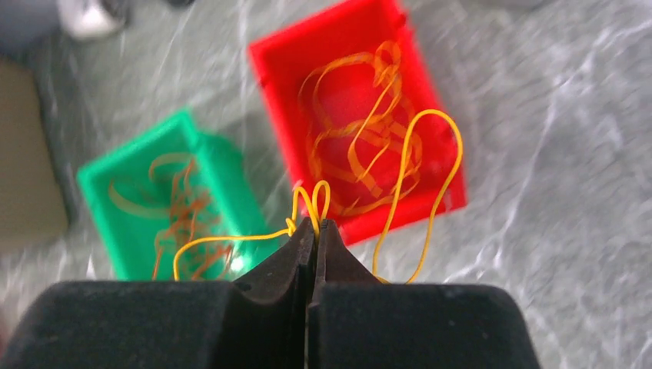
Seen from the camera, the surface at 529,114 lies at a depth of 0.293 meters.
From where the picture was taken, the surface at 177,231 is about 0.344 meters away.
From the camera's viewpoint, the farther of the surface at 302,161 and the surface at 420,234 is the surface at 420,234.
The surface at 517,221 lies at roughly 0.293 meters from the camera.
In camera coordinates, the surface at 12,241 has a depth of 0.317 meters.
